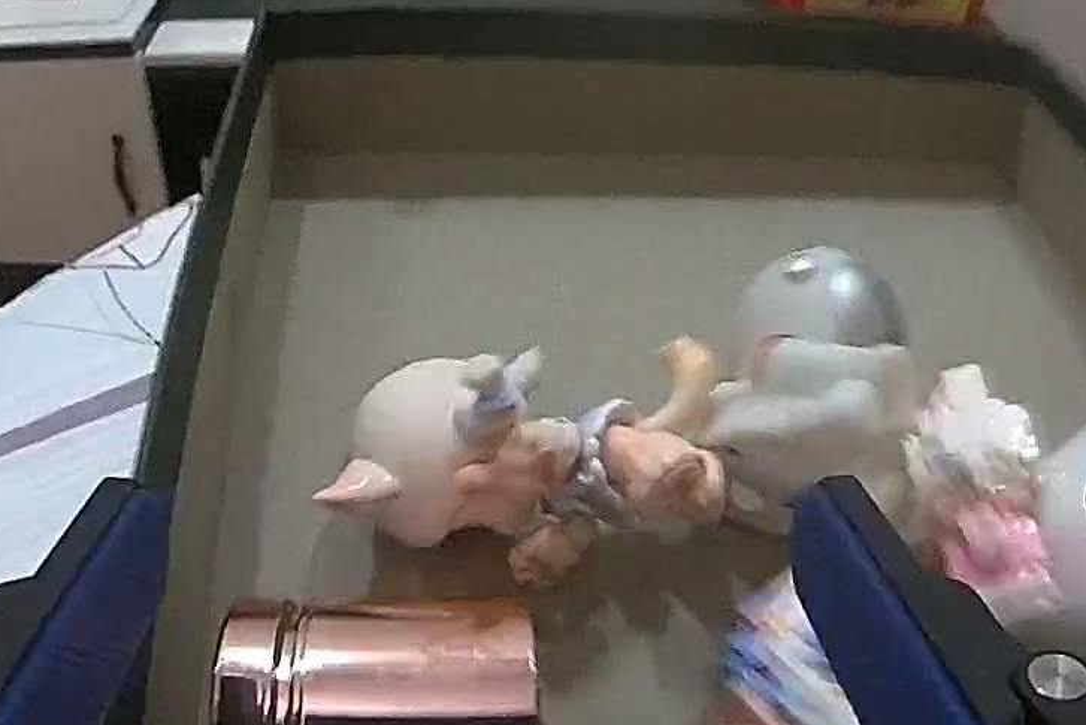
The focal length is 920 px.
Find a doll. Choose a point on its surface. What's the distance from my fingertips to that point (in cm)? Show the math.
Where the fingertips would meet: at (468, 480), depth ≈ 13.1 cm
Doll: at (445, 440), depth ≈ 17.2 cm
Forward = object depth - fingertip depth = 17.2 - 13.1 = 4.1 cm
Right of the fingertips ≈ -0.4 cm
Down from the fingertips ≈ 0.3 cm
Total distance = √(forward² + right² + down²) = √(4.1² + (-0.4)² + 0.3²) = 4.1 cm
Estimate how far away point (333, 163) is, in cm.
28.4
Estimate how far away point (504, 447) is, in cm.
17.2
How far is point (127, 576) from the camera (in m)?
0.096
